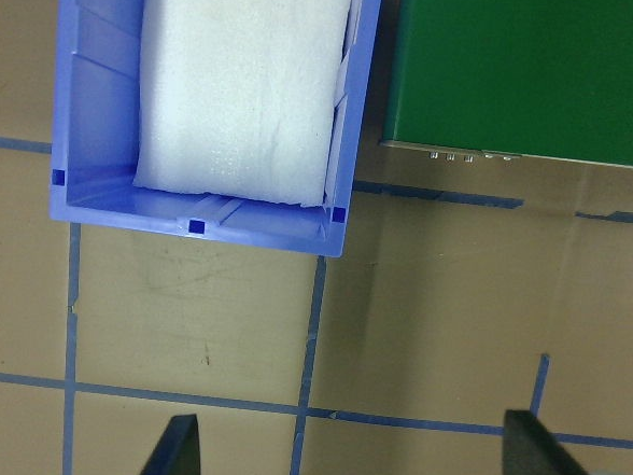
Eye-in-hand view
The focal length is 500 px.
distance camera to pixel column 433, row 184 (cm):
47.0
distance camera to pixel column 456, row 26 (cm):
37.9
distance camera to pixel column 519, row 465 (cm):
13.4
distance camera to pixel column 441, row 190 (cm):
47.1
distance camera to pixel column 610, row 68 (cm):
38.5
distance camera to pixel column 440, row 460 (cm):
52.7
